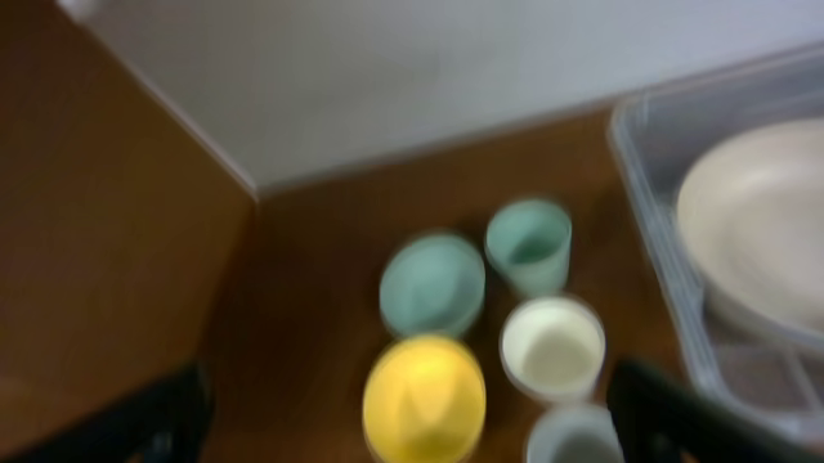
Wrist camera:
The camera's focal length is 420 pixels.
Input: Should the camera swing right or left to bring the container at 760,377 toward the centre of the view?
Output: right
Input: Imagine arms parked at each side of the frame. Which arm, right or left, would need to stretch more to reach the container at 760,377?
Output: left
